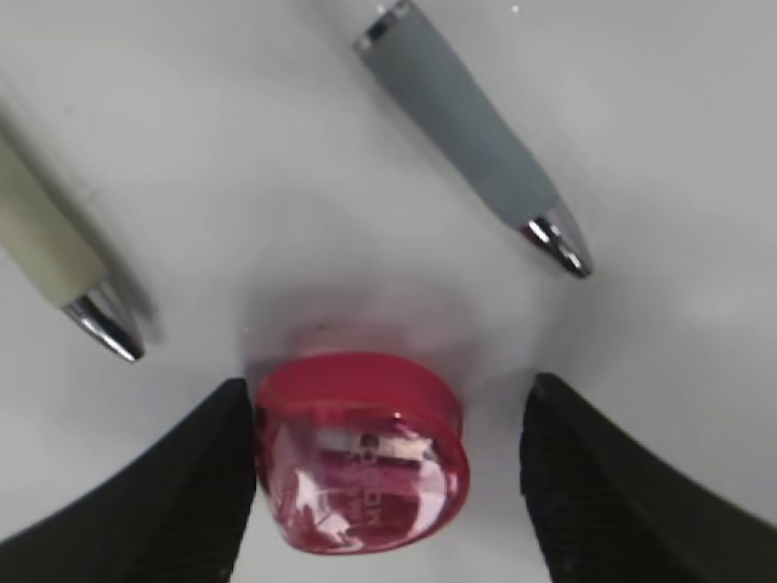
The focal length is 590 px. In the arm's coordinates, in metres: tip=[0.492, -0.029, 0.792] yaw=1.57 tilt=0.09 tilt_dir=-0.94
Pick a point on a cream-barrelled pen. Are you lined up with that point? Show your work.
Cream-barrelled pen: pixel (44, 243)
Going straight down, the gripper lands at: (385, 393)
Offset right in the image ≈ -0.059 m
Offset up in the image ≈ 0.034 m
Image right, in the arm's axes = (cos(yaw), sin(yaw)) = (cos(1.57), sin(1.57)) = (0.001, 1.000)
Image up, in the arm's axes = (-sin(yaw), cos(yaw)) = (-1.000, 0.001)
Move = offset right × image right + offset up × image up = -0.059 × (0.001, 1.000) + 0.034 × (-1.000, 0.001) = (-0.034, -0.059) m
Goal = tip + move = (0.492, -0.029) + (-0.034, -0.059) = (0.458, -0.088) m
Length of the move = √((-0.034)² + (-0.059)²) = 0.068 m
Lined up (within 0.02 m)? 0.068 ≥ 0.02, so no
